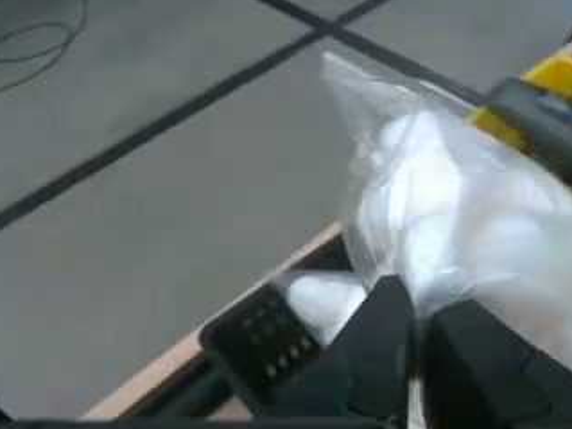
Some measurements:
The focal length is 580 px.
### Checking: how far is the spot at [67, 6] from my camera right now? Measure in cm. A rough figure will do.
286 centimetres

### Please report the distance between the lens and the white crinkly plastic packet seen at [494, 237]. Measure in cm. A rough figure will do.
11 centimetres

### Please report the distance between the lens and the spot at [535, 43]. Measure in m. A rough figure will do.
1.92 metres

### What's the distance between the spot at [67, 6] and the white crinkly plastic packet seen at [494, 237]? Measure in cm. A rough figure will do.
311 centimetres

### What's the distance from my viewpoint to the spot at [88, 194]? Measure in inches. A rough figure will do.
74 inches

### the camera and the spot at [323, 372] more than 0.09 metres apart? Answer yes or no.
no

